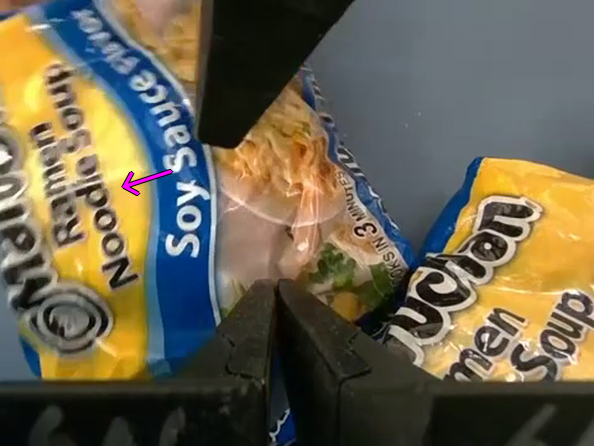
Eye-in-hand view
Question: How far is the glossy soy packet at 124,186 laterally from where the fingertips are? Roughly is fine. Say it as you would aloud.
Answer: left by four centimetres

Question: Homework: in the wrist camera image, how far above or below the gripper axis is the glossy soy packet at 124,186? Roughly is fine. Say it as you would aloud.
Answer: up by three centimetres

